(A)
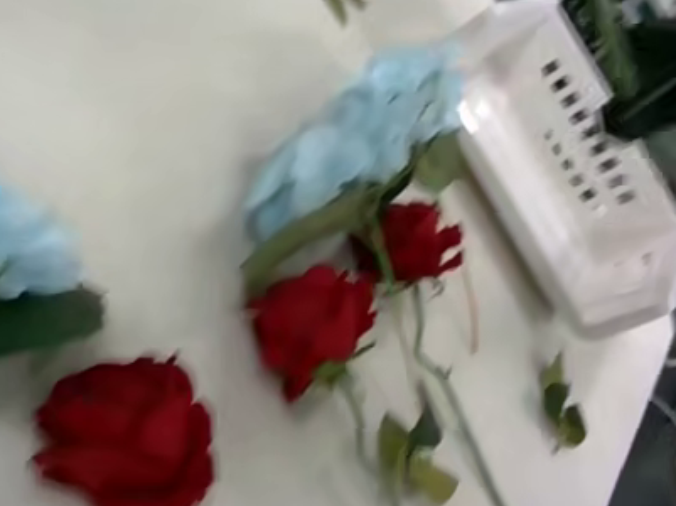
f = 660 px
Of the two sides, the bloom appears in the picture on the left.
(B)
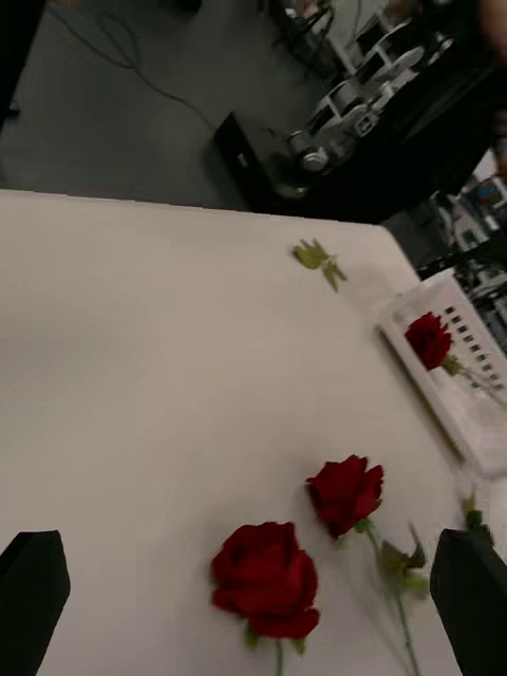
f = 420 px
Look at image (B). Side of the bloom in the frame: right.
